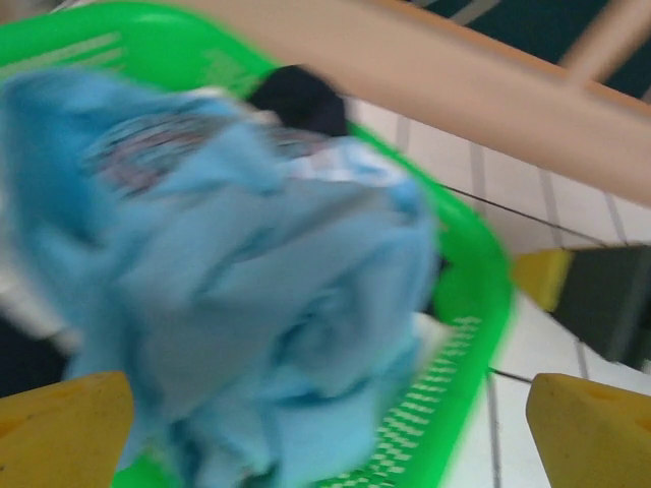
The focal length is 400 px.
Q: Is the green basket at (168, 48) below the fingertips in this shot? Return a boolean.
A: False.
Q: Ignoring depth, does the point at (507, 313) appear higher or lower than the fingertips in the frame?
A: The point at (507, 313) is higher in the frame.
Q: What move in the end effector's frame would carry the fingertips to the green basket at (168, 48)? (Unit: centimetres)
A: The TCP reaches the green basket at (168, 48) after a tool-frame translation of 13.3 centimetres to the left, 7.2 centimetres up and 30.2 centimetres forward.
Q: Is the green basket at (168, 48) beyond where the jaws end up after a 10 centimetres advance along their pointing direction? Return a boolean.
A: True
